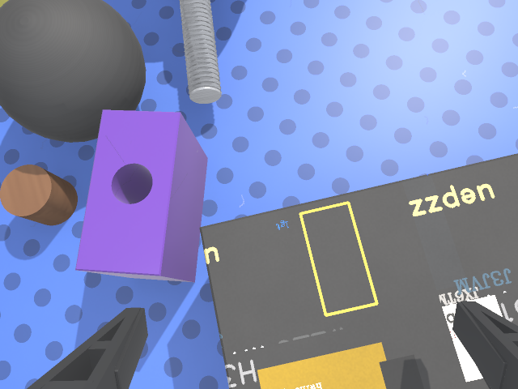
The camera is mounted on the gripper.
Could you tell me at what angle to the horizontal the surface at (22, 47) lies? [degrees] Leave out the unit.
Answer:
21
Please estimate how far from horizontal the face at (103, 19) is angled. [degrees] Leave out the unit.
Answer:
50
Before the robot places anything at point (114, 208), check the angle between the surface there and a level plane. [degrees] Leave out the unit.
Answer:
0
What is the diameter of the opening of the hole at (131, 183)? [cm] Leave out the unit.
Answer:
1.5
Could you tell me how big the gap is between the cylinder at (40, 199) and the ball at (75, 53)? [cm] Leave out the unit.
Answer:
1.3
